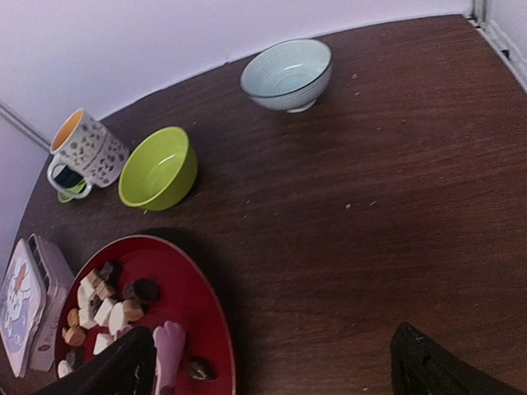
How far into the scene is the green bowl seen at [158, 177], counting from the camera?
That's 36.5 cm.
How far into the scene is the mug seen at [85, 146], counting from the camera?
That's 35.7 cm.
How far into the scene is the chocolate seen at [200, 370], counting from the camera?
That's 21.5 cm.
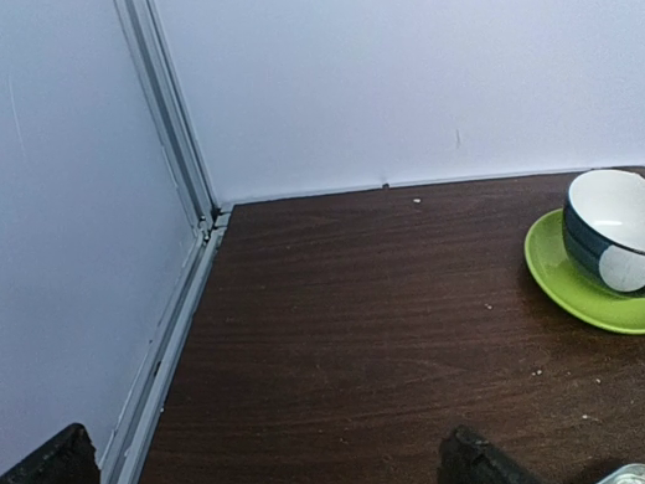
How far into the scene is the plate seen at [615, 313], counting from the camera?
That's 22.3 cm.
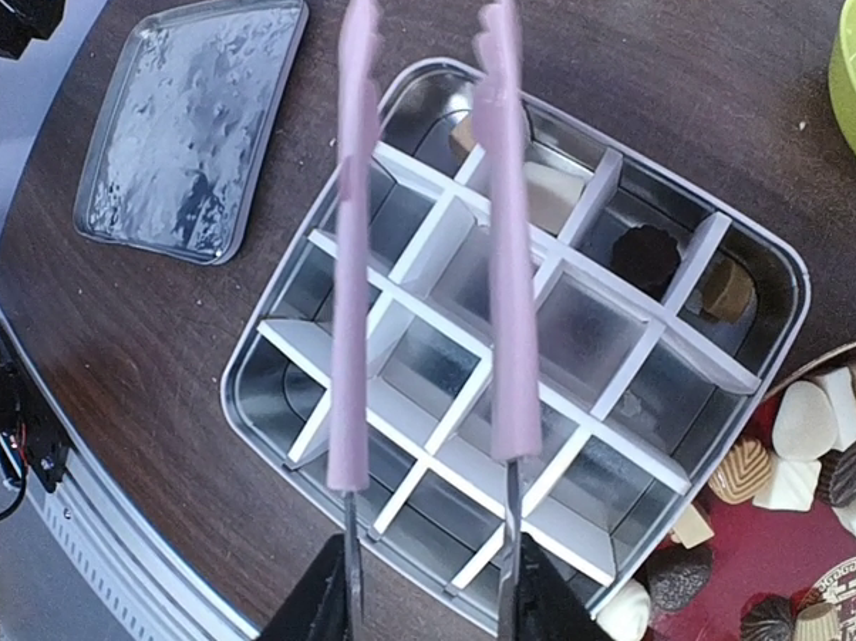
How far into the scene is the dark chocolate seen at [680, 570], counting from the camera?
That's 16.8 cm.
